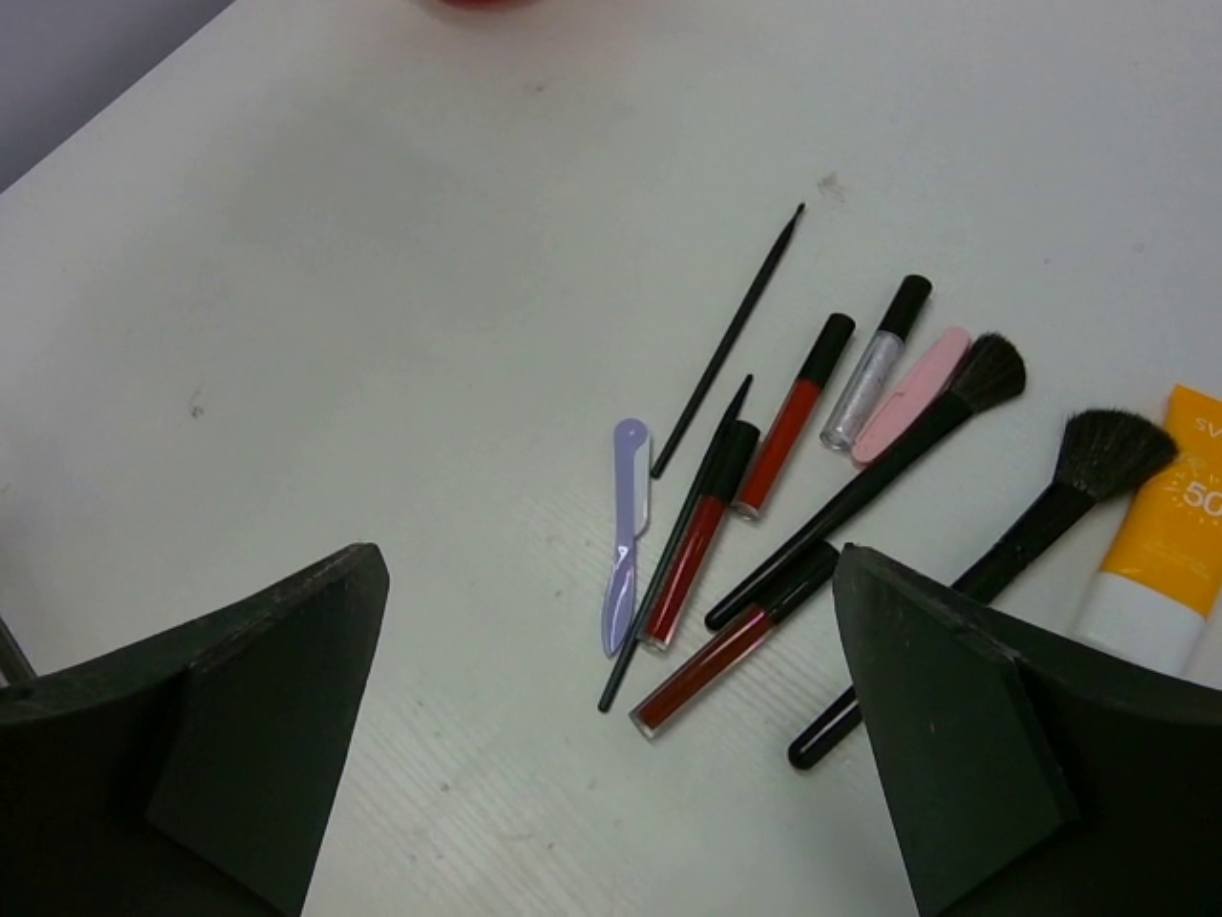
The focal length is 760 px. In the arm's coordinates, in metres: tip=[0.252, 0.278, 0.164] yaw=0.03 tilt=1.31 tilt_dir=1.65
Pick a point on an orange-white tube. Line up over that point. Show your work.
Orange-white tube: at (1152, 597)
Going straight down, the gripper lands at: (686, 683)
Error right in the image ~ 0.164 m
Error up in the image ~ 0.023 m
Image right, in the arm's axes = (cos(yaw), sin(yaw)) = (cos(0.03), sin(0.03)) = (1.000, 0.030)
Image up, in the arm's axes = (-sin(yaw), cos(yaw)) = (-0.030, 1.000)
Move = error right * image right + error up * image up = 0.164 * (1.000, 0.030) + 0.023 * (-0.030, 1.000) = (0.163, 0.028) m
Goal = tip + move = (0.252, 0.278) + (0.163, 0.028) = (0.415, 0.306) m
Length of the move = sqrt(0.163**2 + 0.028**2) = 0.165 m
Lined up before moving (within 0.02 m)? 0.165 >= 0.02, so no
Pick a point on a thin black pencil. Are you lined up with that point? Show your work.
Thin black pencil: at (749, 304)
Going straight down, the gripper lands at: (686, 683)
Error right in the image ~ 0.036 m
Error up in the image ~ 0.174 m
Image right, in the arm's axes = (cos(yaw), sin(yaw)) = (cos(0.03), sin(0.03)) = (1.000, 0.030)
Image up, in the arm's axes = (-sin(yaw), cos(yaw)) = (-0.030, 1.000)
Move = error right * image right + error up * image up = 0.036 * (1.000, 0.030) + 0.174 * (-0.030, 1.000) = (0.031, 0.175) m
Goal = tip + move = (0.252, 0.278) + (0.031, 0.175) = (0.283, 0.453) m
Length of the move = sqrt(0.031**2 + 0.175**2) = 0.178 m
Lined up (within 0.02 m)? 0.178 >= 0.02, so no
